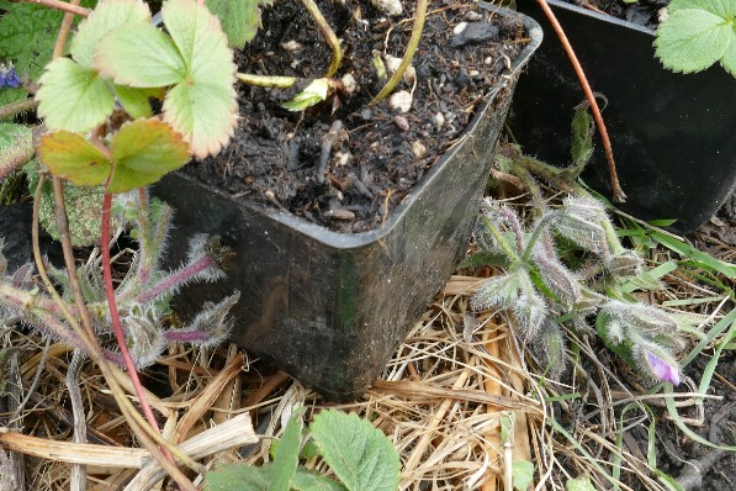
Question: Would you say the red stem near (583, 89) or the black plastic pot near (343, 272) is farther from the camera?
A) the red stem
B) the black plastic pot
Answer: A

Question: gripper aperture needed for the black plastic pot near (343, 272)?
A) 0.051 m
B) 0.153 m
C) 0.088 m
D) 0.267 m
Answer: C

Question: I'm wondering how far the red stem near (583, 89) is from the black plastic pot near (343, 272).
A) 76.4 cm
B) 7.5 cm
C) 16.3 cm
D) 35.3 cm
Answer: C

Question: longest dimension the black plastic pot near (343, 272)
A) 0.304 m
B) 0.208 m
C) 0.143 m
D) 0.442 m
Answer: C

